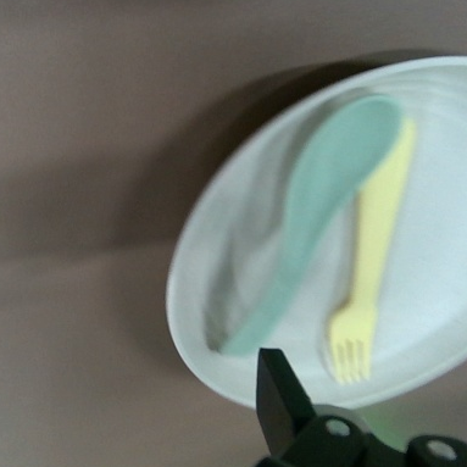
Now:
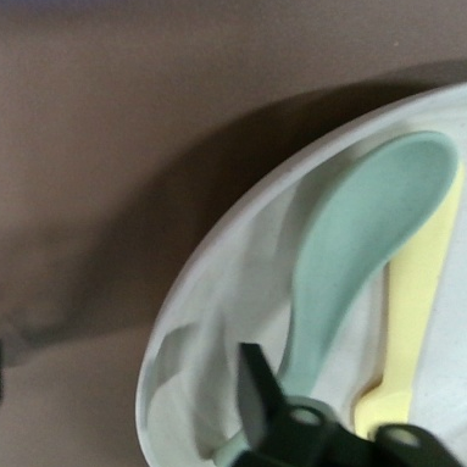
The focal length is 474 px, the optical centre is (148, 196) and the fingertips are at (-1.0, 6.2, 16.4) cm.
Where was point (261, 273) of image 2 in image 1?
[261, 201]
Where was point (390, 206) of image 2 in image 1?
[356, 151]
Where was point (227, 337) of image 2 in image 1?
[234, 252]
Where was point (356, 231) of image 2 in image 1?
[331, 169]
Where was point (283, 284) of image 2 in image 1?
[277, 211]
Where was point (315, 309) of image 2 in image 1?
[300, 229]
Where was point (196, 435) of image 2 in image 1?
[206, 330]
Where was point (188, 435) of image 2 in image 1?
[201, 330]
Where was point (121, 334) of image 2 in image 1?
[148, 248]
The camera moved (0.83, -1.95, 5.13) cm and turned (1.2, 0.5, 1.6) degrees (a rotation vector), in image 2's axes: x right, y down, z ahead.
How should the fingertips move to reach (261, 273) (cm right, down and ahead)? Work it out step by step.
In image 1: (261, 201)
Lens distortion: small
With the camera's turn undone = (261, 201) rotated by (-1.2, -0.5, -1.6) degrees = (257, 208)
Shift in y = 208 - 273 = -65 px
Pixels from centre = 208 - 196 = 12 px
Depth = (focal length * move down - pixels from centre * move ahead) / shift = (474 * (-1.95) - 12 * 5.13) / (-65) = (-924.3 - 61.56) / (-65) = -985.86 / (-65) = 15.2 cm
Right of the camera = (x - centre x) * depth / focal length = (261 - 148) * 15.2 / 474 = 3.6 cm
Down from the camera = (y - centre y) * depth / focal length = (273 - 196) * 15.2 / 474 = 2.5 cm
Offset = (right, down, depth) - fingertips = (3.6, 2.5, 15.2) - (-1.0, 6.2, 16.4) = (4.6, -3.7, -1.2) cm
Would the fingertips close on that exact spot? no
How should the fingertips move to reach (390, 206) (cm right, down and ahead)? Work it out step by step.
In image 1: (356, 151)
Lens distortion: small
With the camera's turn undone = (356, 151) rotated by (-1.2, -0.5, -1.6) degrees = (350, 155)
Shift in y = 155 - 206 = -51 px
Pixels from centre = 155 - 196 = -41 px
Depth = (focal length * move down - pixels from centre * move ahead) / shift = (474 * (-1.95) - (-41) * 5.13) / (-51) = (-924.3 - (-210.33)) / (-51) = -713.97 / (-51) = 14.0 cm
Right of the camera = (x - centre x) * depth / focal length = (390 - 148) * 14.0 / 474 = 7.1 cm
Down from the camera = (y - centre y) * depth / focal length = (206 - 196) * 14.0 / 474 = 0.3 cm
Offset = (right, down, depth) - fingertips = (7.1, 0.3, 14.0) - (-1.0, 6.2, 16.4) = (8.1, -5.9, -2.4) cm
Would the fingertips close on that exact spot? no
